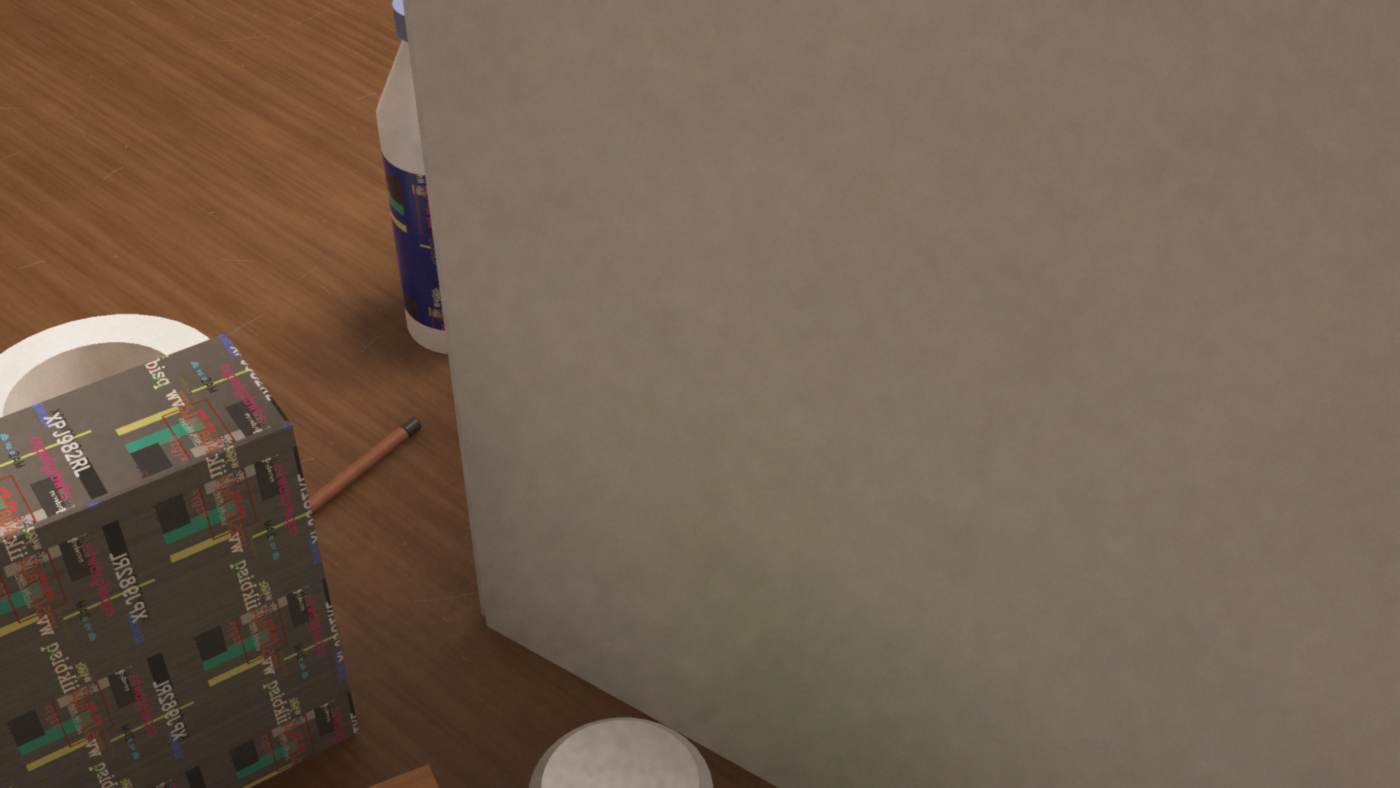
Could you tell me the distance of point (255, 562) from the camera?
564 millimetres

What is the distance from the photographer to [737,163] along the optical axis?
0.459 metres

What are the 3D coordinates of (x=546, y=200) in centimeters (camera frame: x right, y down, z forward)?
(-4.8, -6.0, 51.4)

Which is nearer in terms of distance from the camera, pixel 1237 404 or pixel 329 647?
pixel 1237 404

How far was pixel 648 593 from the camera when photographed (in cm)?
60.6

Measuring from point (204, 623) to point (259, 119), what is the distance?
48.8cm

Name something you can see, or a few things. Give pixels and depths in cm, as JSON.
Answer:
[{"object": "pen", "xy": [363, 464], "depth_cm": 75.2}]

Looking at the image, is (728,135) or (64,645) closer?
(728,135)

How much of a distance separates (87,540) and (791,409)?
8.79 inches

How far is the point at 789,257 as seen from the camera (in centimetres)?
46.8

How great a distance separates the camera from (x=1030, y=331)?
433 mm

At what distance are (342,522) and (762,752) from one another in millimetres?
227

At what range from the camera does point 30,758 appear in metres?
0.555

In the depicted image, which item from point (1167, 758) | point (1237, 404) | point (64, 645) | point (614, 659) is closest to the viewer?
point (1237, 404)

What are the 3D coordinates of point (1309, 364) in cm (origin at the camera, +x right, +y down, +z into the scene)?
(14.3, -0.7, 39.0)

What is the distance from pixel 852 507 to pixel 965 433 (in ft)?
0.193

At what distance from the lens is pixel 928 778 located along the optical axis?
571 millimetres

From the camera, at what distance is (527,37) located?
0.479 meters
